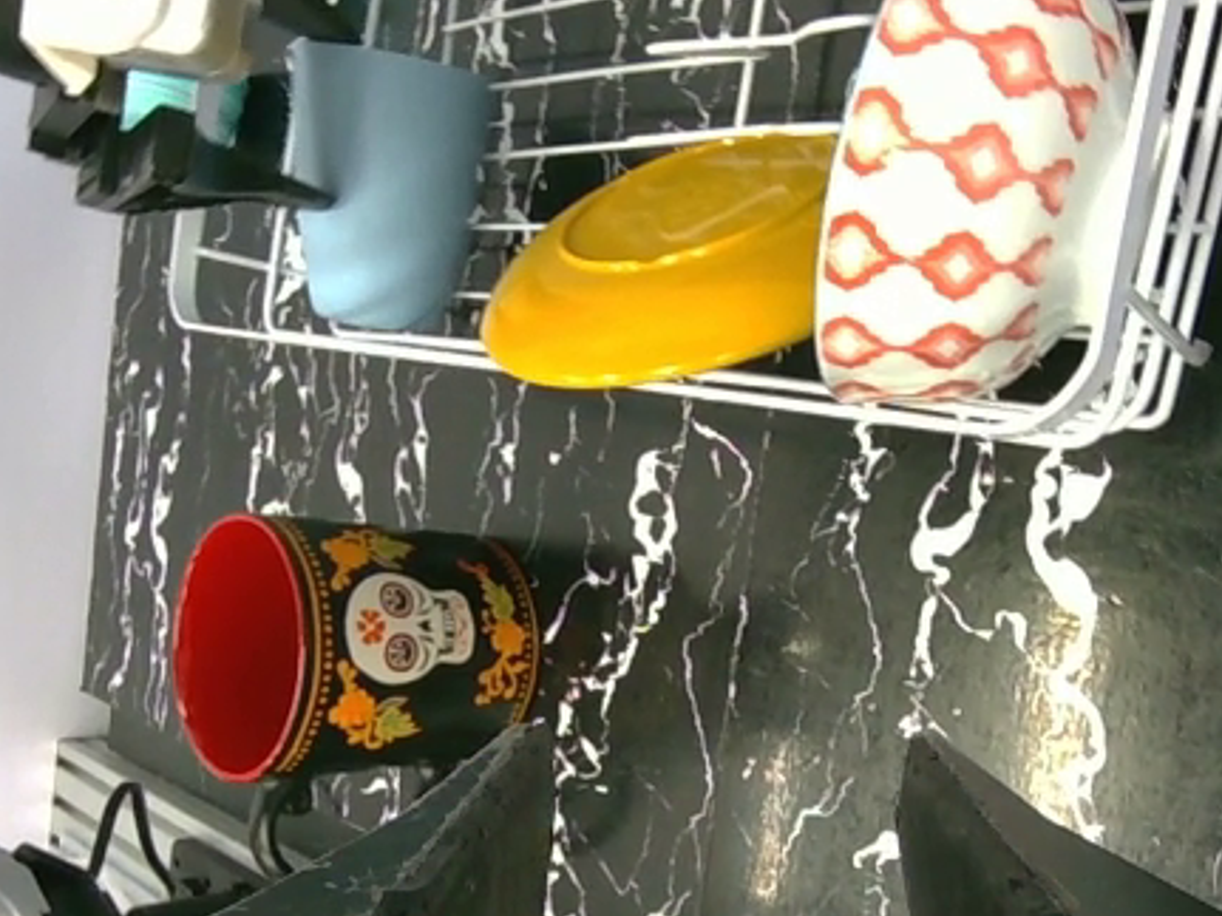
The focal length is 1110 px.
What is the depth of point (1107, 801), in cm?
32.4
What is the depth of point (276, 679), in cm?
46.8
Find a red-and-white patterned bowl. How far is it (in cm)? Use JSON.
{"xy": [965, 202], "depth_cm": 22.3}
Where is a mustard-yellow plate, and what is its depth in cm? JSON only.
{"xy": [676, 273], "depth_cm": 28.7}
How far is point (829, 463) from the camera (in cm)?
38.8
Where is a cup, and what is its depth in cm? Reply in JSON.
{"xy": [341, 645], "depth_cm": 40.5}
